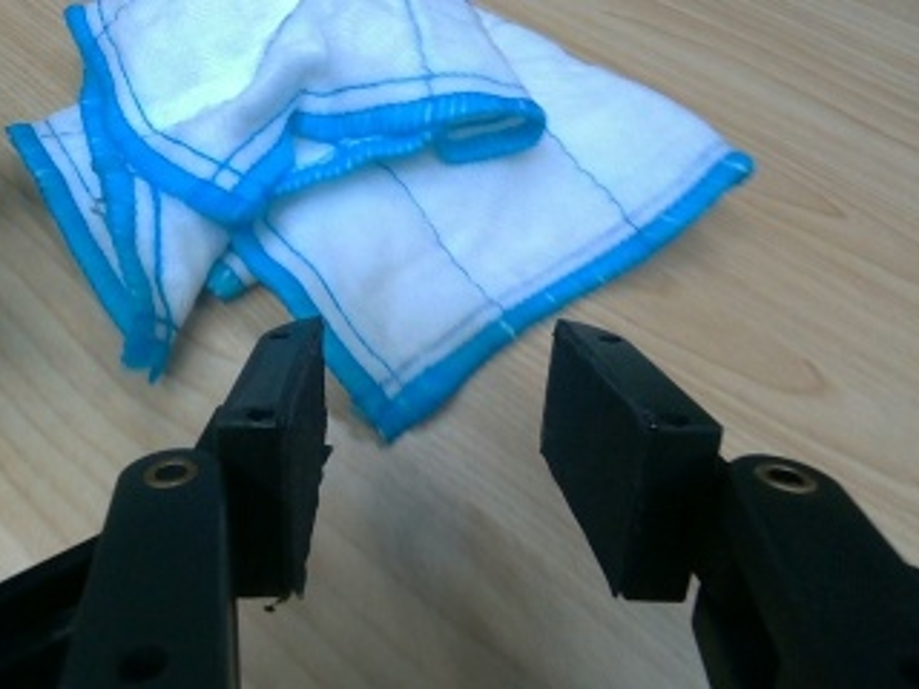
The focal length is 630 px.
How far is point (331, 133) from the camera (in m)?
0.155
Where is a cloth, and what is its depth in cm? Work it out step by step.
Location: (423, 216)
Opposite edges: (48, 118), (620, 271)
Size in the image = √((620 − 48)² + (271 − 118)²) = 592 px
Physical size ≈ 16.3 cm
Depth = focal length × physical size ÷ size in the image = 630 × 16.3 ÷ 592 = 17.3 cm
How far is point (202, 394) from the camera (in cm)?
14.1
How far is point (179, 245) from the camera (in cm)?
14.0
